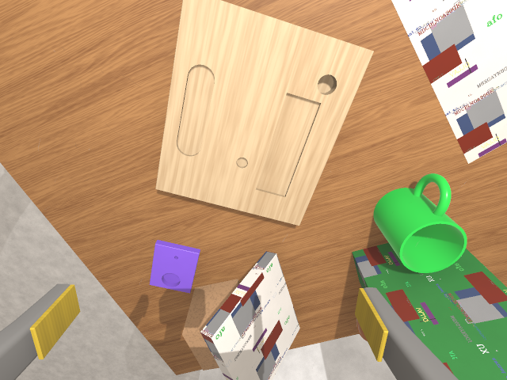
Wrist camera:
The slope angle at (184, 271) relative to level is 0°.
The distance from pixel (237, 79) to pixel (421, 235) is 12.0 in.
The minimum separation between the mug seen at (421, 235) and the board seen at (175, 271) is 9.9 in.
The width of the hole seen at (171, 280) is 1.1 in.
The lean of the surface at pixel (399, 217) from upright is 0°.
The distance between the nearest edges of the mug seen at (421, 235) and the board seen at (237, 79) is 3.7 in.
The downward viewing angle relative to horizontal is 64°.
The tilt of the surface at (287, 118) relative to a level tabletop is 0°.
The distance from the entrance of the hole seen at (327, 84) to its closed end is 0.6 in.
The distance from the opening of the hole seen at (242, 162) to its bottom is 0.2 in.
